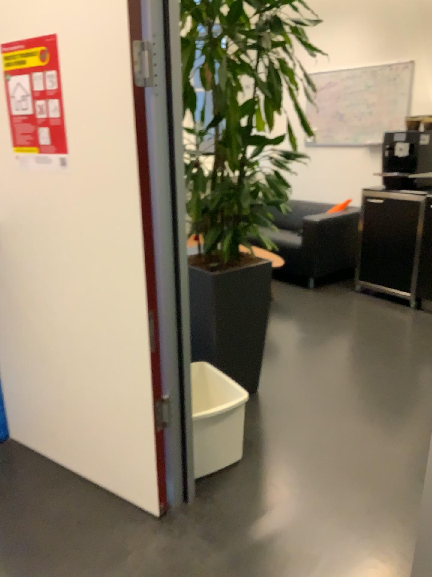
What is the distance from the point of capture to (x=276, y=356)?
123 inches

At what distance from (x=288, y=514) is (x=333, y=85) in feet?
13.0

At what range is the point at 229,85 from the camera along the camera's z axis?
212 centimetres

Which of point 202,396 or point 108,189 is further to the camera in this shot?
point 202,396

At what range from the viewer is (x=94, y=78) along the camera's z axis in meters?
1.42

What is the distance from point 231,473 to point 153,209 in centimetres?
119

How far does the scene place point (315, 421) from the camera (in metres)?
2.40

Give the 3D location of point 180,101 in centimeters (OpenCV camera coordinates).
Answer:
(-15, -77, 206)

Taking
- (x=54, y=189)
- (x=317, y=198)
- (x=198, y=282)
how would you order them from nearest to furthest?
1. (x=54, y=189)
2. (x=198, y=282)
3. (x=317, y=198)

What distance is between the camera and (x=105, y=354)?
5.60ft

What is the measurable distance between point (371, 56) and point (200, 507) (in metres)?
4.07

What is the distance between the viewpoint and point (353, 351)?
3.16 meters

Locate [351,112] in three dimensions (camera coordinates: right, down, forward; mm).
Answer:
(1279, -1591, 4566)

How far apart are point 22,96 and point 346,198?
373cm

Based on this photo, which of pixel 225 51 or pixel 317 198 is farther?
pixel 317 198

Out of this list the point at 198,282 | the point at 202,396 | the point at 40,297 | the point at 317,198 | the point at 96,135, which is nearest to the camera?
the point at 96,135

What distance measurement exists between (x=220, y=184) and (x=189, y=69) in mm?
516

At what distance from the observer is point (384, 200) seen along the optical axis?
3.86 metres

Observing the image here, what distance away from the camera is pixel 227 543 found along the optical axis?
1692mm

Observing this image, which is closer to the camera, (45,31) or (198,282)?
(45,31)

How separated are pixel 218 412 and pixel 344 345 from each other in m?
1.55

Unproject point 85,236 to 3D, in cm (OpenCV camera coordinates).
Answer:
(-43, -15, 161)

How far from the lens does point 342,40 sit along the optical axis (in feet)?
14.7
